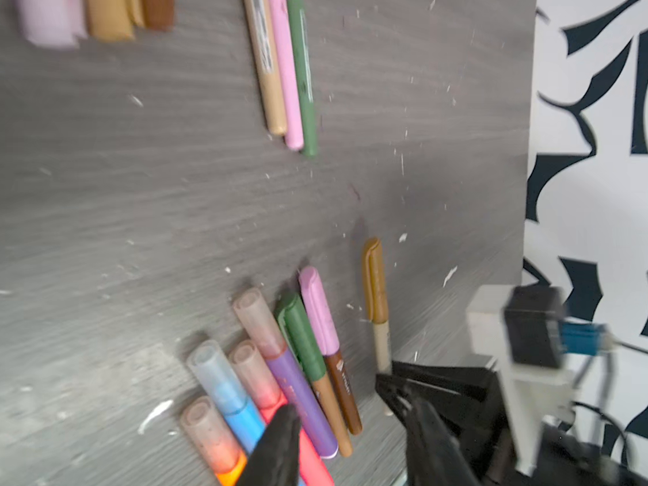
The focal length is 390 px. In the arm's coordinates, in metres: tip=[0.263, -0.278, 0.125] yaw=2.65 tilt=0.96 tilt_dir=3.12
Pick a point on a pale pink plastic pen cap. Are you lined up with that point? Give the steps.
Pale pink plastic pen cap: at (246, 358)
Where the gripper would land if lowered straight down: (136, 320)
Offset right in the image ~ 0.048 m
Offset up in the image ~ -0.030 m
Image right, in the arm's axes = (cos(yaw), sin(yaw)) = (cos(2.65), sin(2.65)) = (-0.882, 0.472)
Image up, in the arm's axes = (-sin(yaw), cos(yaw)) = (-0.472, -0.882)
Move = offset right * image right + offset up * image up = 0.048 * (-0.882, 0.472) + (-0.030) * (-0.472, -0.882) = (-0.028, 0.049) m
Goal = tip + move = (0.263, -0.278) + (-0.028, 0.049) = (0.235, -0.229) m
Distance to move = sqrt((-0.028)**2 + 0.049**2) = 0.056 m
Lined up (within 0.02 m)? 0.056 >= 0.02, so no
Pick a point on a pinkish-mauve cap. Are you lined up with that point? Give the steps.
Pinkish-mauve cap: at (315, 302)
Where the gripper would land if lowered straight down: (136, 320)
Offset right in the image ~ 0.097 m
Offset up in the image ~ -0.015 m (as if seen from straight overhead; perspective puts the point's pixel above the landing spot)
Image right, in the arm's axes = (cos(yaw), sin(yaw)) = (cos(2.65), sin(2.65)) = (-0.882, 0.472)
Image up, in the arm's axes = (-sin(yaw), cos(yaw)) = (-0.472, -0.882)
Move = offset right * image right + offset up * image up = 0.097 * (-0.882, 0.472) + (-0.015) * (-0.472, -0.882) = (-0.078, 0.059) m
Goal = tip + move = (0.263, -0.278) + (-0.078, 0.059) = (0.185, -0.219) m
Distance to move = sqrt((-0.078)**2 + 0.059**2) = 0.098 m
Lined up (within 0.02 m)? 0.098 >= 0.02, so no
